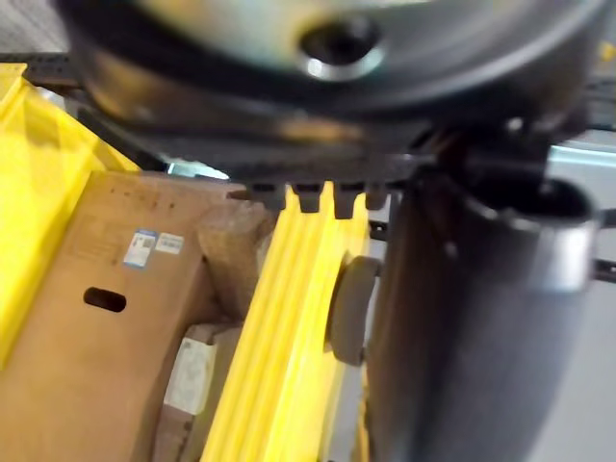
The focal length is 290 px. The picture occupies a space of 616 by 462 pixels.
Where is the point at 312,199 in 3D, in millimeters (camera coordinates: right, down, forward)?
(-3, -22, 124)

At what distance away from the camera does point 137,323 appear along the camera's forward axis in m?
0.428

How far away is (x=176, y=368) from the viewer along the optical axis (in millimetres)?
413

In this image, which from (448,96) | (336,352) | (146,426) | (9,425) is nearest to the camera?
(448,96)

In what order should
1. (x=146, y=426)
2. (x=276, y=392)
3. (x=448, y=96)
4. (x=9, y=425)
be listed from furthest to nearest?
(x=9, y=425) → (x=146, y=426) → (x=276, y=392) → (x=448, y=96)

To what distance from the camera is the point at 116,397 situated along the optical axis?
1.314ft

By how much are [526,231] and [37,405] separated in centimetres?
66.6

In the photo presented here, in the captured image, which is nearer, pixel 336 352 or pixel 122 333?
pixel 336 352

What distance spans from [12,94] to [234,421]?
0.559m

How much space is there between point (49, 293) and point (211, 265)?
0.314 metres

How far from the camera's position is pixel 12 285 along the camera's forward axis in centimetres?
49.3

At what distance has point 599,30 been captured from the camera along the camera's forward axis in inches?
1.50

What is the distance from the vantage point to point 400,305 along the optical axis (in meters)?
0.064

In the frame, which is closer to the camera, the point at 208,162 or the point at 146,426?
the point at 208,162

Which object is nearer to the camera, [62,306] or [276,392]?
[276,392]

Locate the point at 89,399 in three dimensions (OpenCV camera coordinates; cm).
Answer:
(-32.9, 21.3, 41.2)

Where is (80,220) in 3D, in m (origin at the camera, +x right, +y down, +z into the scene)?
(-0.439, -0.055, 0.528)

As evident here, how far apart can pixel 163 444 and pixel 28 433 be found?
0.249m

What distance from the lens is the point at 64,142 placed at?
0.509 m

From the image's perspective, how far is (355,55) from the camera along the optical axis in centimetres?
3.9

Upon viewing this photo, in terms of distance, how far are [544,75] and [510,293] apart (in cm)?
3.3

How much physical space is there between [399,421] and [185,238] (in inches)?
17.84

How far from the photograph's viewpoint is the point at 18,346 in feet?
1.624
